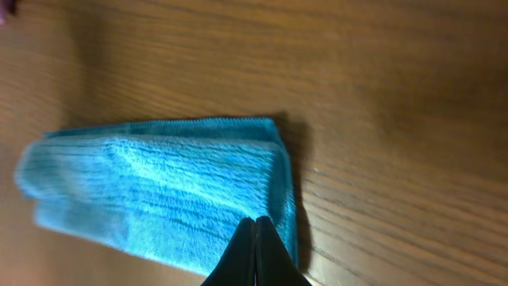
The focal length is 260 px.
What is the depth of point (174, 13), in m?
0.205
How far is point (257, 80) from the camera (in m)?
0.174
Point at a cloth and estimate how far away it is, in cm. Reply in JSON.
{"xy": [148, 187], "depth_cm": 21.7}
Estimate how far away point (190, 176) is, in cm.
18.5
